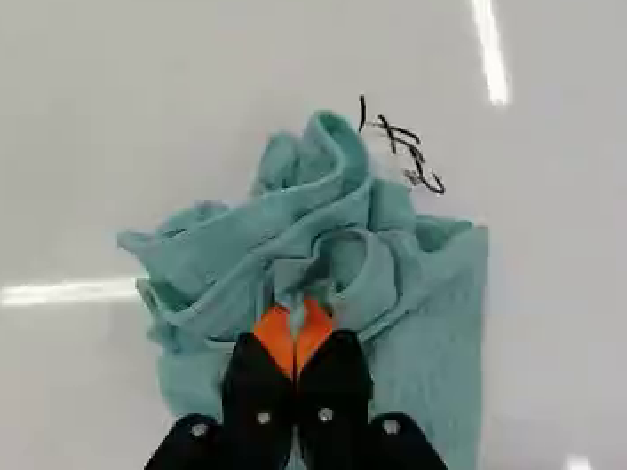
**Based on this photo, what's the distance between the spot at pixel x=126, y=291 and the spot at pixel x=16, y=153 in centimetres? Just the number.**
11.2

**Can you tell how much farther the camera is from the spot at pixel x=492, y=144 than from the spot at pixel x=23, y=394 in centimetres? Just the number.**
4.3

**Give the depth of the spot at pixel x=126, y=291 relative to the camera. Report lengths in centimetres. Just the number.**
22.4

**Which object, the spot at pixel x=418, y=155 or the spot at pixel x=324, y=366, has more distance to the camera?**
spot at pixel x=418, y=155

